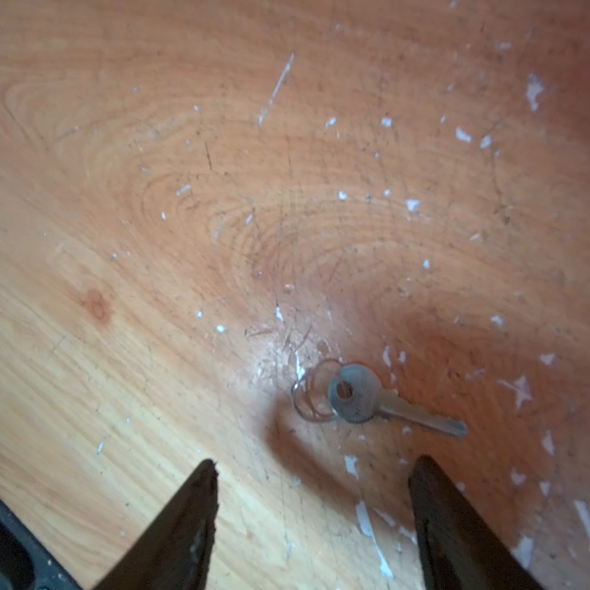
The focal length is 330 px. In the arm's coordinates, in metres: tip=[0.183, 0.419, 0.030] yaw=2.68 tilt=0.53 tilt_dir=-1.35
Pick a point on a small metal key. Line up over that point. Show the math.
Small metal key: at (359, 398)
Where the gripper would land: (328, 449)
Offset right in the image: about 0.010 m
Offset up in the image: about 0.017 m
Image right, in the arm's axes = (cos(yaw), sin(yaw)) = (cos(2.68), sin(2.68)) = (-0.895, 0.445)
Image up, in the arm's axes = (-sin(yaw), cos(yaw)) = (-0.445, -0.895)
Move = offset right * image right + offset up * image up = 0.010 * (-0.895, 0.445) + 0.017 * (-0.445, -0.895) = (-0.017, -0.011) m
Target = tip + move = (0.183, 0.419) + (-0.017, -0.011) = (0.166, 0.408) m
Distance to move = sqrt((-0.017)^2 + (-0.011)^2) = 0.02025 m
Lined up already (within 0.02 m)? 0.02025 >= 0.02, so no
